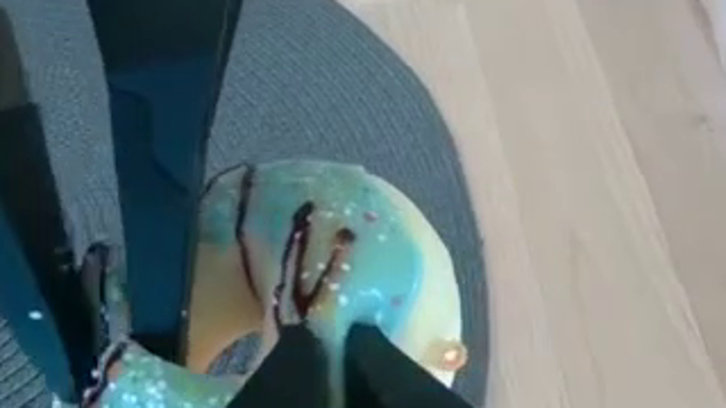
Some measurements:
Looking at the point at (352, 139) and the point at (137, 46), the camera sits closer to the point at (137, 46).
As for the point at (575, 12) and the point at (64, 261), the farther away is the point at (575, 12).
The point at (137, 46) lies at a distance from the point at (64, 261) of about 38 mm.
